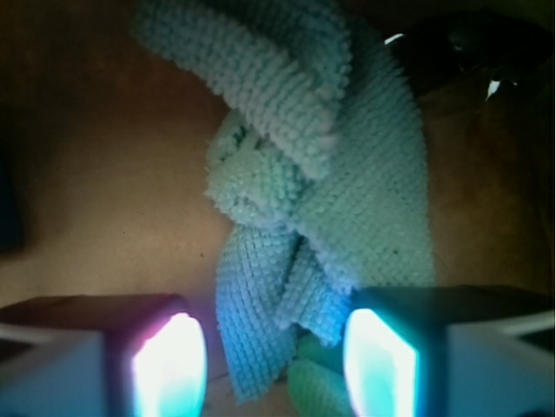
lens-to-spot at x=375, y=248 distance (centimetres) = 6.1
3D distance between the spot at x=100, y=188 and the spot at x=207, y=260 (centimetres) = 3.5
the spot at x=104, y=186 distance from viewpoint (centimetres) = 7.4
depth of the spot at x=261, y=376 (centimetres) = 6.5
